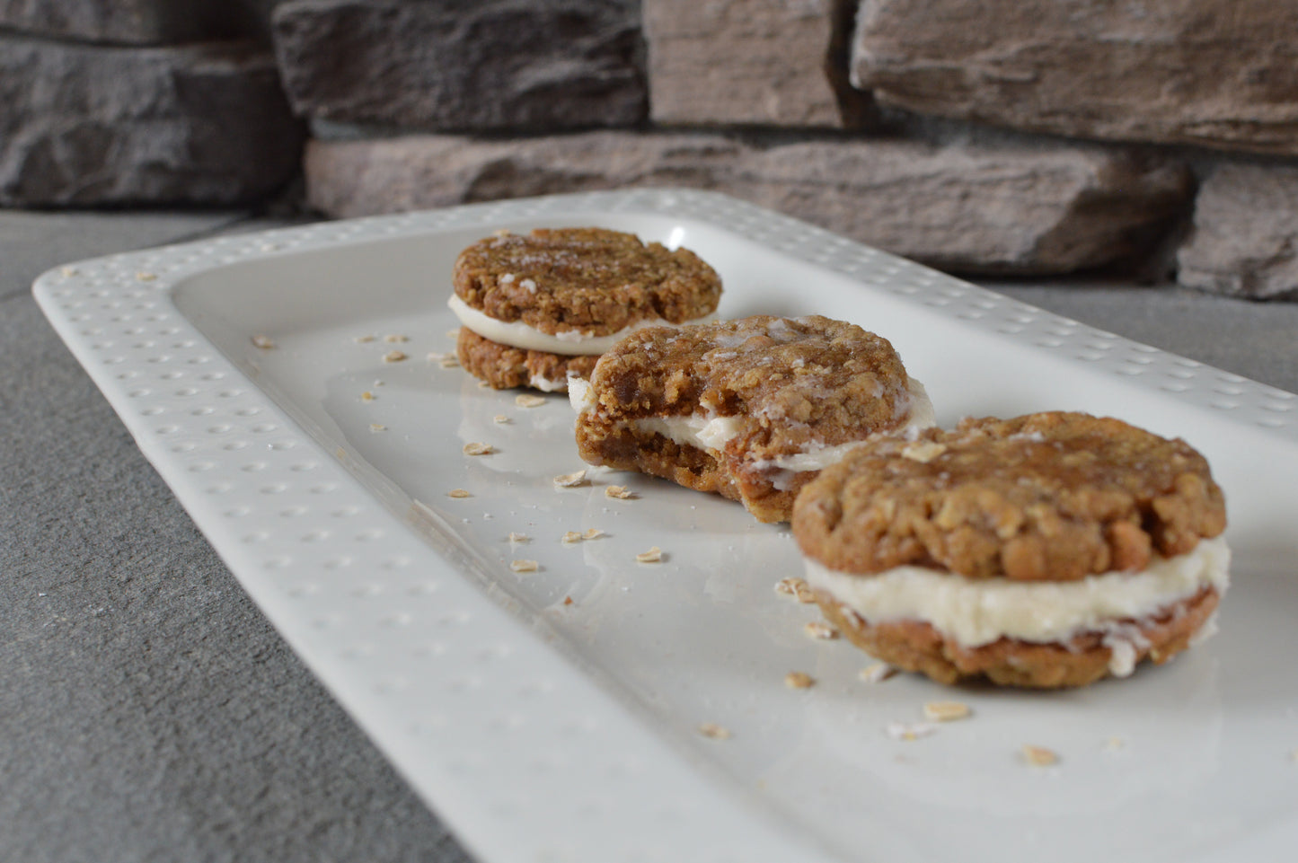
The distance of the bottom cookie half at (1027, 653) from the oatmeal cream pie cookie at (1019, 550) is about 2 cm.
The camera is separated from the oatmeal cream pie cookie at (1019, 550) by 33 cm.
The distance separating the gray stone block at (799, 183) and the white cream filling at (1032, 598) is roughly 38 cm.
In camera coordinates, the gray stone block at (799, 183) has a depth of 69 cm.
